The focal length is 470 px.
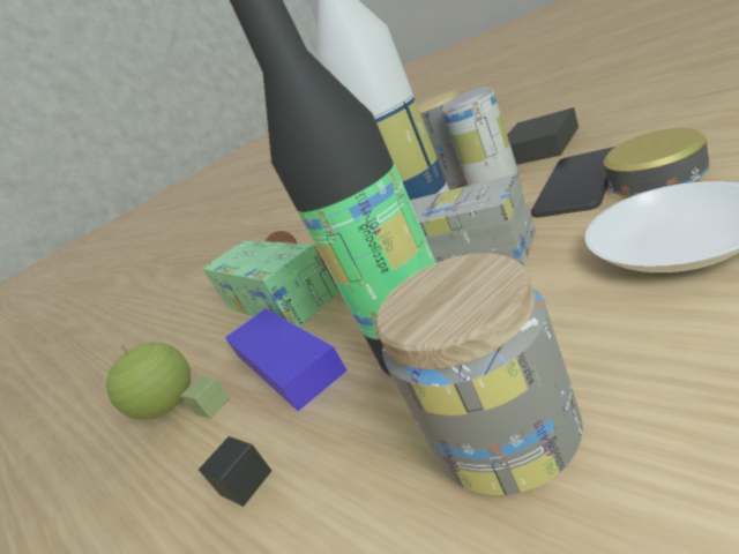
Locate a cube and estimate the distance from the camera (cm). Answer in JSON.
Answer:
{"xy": [206, 396], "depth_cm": 43.5}

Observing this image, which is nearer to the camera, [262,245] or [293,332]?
[293,332]

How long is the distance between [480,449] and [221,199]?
1485mm

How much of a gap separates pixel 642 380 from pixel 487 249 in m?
0.19

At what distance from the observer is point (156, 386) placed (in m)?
0.45

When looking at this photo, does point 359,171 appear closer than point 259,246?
Yes

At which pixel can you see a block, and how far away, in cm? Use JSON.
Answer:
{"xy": [286, 357], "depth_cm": 41.8}

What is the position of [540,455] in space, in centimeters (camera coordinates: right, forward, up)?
(8.4, 23.3, -8.8)

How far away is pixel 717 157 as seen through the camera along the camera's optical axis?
452mm

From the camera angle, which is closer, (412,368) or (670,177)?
(412,368)

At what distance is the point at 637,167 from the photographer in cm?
43.1

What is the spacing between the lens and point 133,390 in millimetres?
440

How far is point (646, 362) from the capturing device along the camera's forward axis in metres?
0.28

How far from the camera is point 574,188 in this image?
1.659 ft

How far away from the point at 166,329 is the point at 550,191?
55.7 centimetres

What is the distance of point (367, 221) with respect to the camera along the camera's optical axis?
30.7 cm

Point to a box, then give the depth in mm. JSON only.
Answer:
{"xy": [273, 279], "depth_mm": 496}

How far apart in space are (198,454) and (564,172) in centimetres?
48.6

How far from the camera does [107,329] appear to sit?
0.83 metres

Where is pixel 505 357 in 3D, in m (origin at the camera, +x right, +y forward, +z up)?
(0.060, 0.210, -0.036)

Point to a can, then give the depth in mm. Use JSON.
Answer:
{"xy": [657, 161], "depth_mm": 422}
